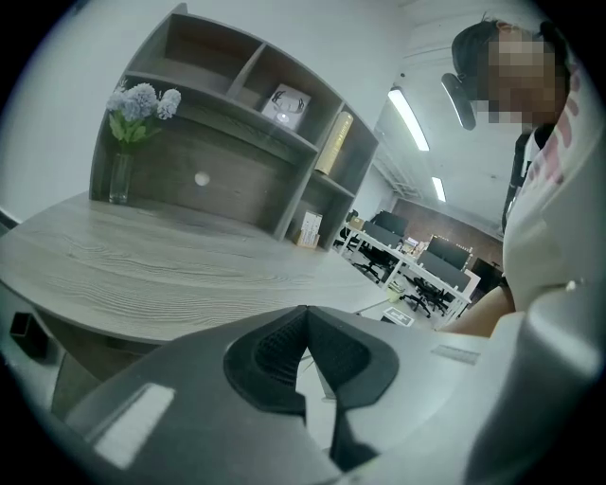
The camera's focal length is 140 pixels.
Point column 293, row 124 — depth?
39.9cm
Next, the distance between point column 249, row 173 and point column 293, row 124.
22.7cm
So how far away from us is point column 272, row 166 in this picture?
49.5cm
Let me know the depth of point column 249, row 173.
47.1cm
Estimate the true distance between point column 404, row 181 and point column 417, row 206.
101.2cm
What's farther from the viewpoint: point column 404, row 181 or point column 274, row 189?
Point column 404, row 181
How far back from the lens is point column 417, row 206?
394.0cm
